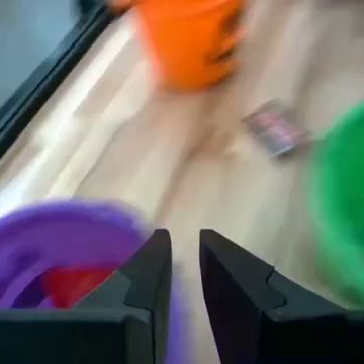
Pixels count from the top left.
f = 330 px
The alignment correction needed for the red packet at (75, 285) in the gripper's own frame is 7.9 cm left and 12.2 cm down.
Along where the gripper points, the separation between its tips and the red packet at (75, 285) is 13.7 cm.
